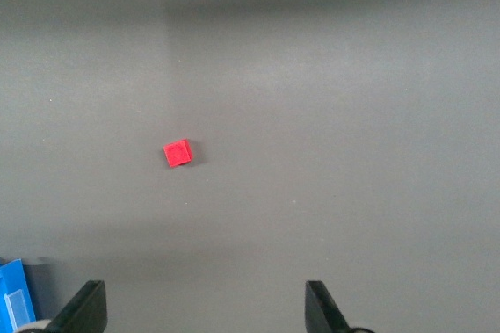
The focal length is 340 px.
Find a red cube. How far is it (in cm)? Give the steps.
Pixel: (178, 152)
Edges: (166, 157), (190, 149)
Size in the image = sqrt((190 - 166)^2 + (157 - 149)^2) = 25 px
True size: about 4.5 cm
Distance from the camera = focal length * true size / size in the image = 340 * 4.5 / 25 = 61.2 cm
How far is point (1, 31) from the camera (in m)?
0.571
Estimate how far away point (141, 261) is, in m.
0.618
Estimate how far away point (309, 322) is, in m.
0.140
